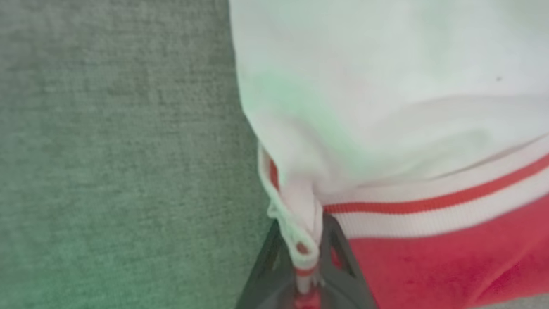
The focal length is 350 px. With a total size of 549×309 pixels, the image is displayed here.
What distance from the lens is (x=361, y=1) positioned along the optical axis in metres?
0.079

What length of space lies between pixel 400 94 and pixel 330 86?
0.020 meters

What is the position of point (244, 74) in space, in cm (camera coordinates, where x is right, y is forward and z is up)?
(-0.6, 7.8, 1.7)

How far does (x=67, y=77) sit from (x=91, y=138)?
0.47 inches

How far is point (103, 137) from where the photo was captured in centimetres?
7.2

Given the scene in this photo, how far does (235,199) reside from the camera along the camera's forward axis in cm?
7.9

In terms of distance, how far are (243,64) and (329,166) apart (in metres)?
0.033

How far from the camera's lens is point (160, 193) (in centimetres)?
7.5

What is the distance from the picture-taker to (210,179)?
7.7cm

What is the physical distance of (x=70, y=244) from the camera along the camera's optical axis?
7.5cm

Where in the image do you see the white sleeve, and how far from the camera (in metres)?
[426,51], 0.086 metres

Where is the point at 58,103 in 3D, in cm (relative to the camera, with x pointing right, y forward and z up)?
(-4.1, 6.9, 0.9)

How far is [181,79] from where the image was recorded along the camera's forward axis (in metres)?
0.072

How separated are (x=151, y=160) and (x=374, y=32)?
0.190ft

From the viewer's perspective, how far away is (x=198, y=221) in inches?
3.07
